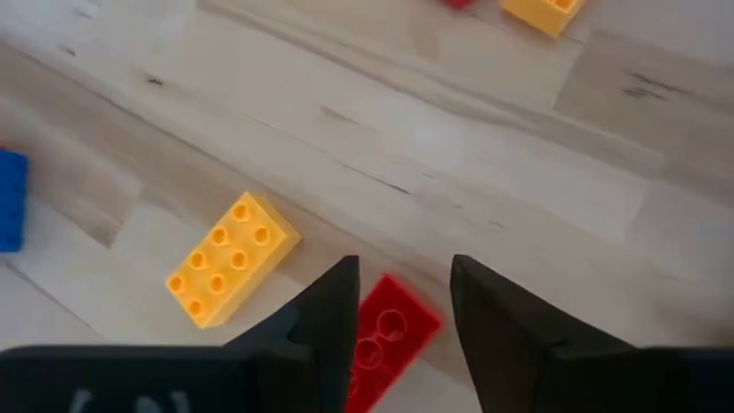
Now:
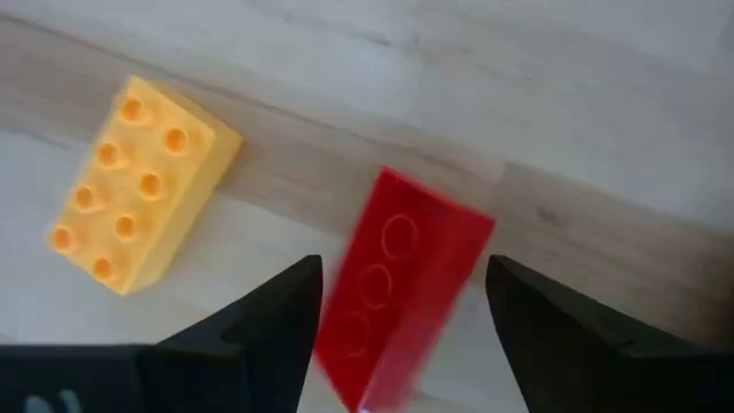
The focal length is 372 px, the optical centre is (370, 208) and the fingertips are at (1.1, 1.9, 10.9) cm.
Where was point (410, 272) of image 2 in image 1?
[393, 350]
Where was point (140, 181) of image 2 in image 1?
[233, 256]
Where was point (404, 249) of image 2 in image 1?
[393, 333]
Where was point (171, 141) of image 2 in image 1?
[258, 235]
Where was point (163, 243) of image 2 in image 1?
[235, 298]
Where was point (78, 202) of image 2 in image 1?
[193, 262]
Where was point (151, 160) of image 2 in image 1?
[243, 244]
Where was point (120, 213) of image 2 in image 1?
[216, 274]
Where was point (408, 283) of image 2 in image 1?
[391, 358]
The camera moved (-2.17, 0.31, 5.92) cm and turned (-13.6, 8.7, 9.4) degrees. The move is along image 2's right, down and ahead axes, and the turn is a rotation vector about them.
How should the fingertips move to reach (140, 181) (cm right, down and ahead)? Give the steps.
In image 1: (233, 256)
Lens distortion: small, but the point shifts too little to triangulate reliably
Depth by eye ≈ 12.0 cm
Right of the camera = (x − centre x) × depth ÷ focal length = (140 − 370) × 12.0 ÷ 372 = -7.4 cm
Down from the camera = (y − centre y) × depth ÷ focal length = (181 − 208) × 12.0 ÷ 372 = -0.9 cm
From the fingertips = (right, down, depth) − fingertips = (-7.4, -0.9, 12.0) − (1.1, 1.9, 10.9) = (-8.5, -2.8, 1.1) cm
Between the fingers? no
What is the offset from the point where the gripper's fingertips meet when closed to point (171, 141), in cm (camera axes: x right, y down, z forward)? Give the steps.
In image 1: (258, 235)
Lens distortion: small, but the point shifts too little to triangulate reliably
Depth by eye ≈ 11.9 cm
Right of the camera = (x − centre x) × depth ÷ focal length = (171 − 370) × 11.9 ÷ 372 = -6.4 cm
Down from the camera = (y − centre y) × depth ÷ focal length = (141 − 208) × 11.9 ÷ 372 = -2.1 cm
From the fingertips = (right, down, depth) − fingertips = (-6.4, -2.1, 11.9) − (1.1, 1.9, 10.9) = (-7.5, -4.0, 1.0) cm
Between the fingers? no
